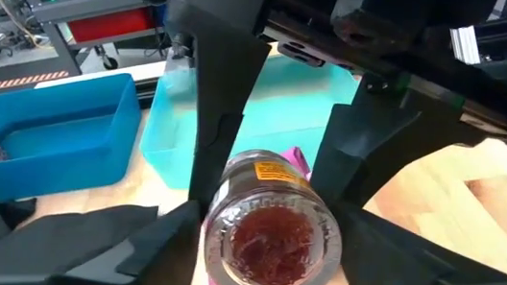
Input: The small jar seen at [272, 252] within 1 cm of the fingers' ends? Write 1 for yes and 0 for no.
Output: 0
